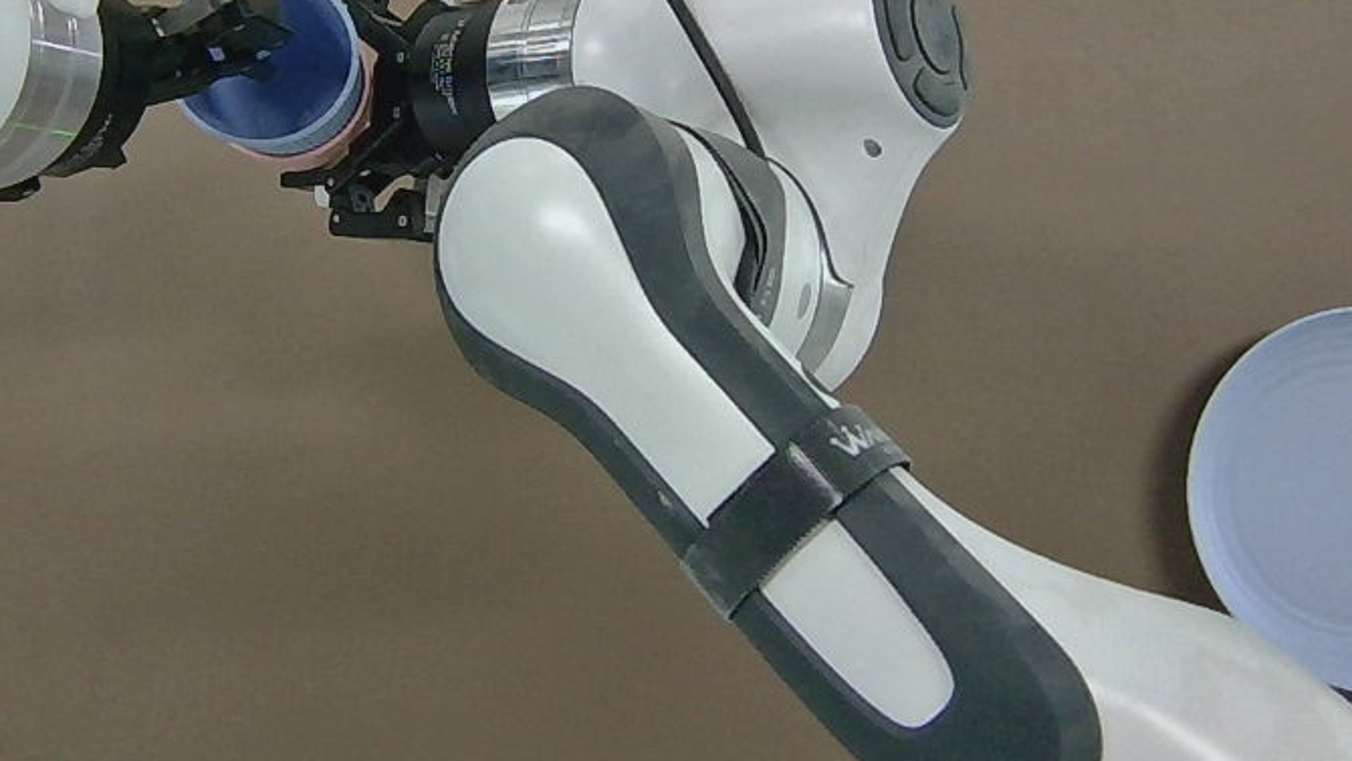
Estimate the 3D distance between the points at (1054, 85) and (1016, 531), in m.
0.28
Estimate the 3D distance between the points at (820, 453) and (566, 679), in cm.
50.9
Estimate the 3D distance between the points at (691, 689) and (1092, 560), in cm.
25.6
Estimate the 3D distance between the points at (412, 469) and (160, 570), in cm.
16.4
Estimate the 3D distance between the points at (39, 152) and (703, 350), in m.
0.21
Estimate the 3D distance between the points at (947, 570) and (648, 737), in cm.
52.1
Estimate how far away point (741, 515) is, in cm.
37.6
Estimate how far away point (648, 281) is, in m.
0.40
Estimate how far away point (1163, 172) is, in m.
0.86
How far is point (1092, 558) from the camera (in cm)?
83.7
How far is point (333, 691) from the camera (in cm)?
82.3
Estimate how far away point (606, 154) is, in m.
0.41
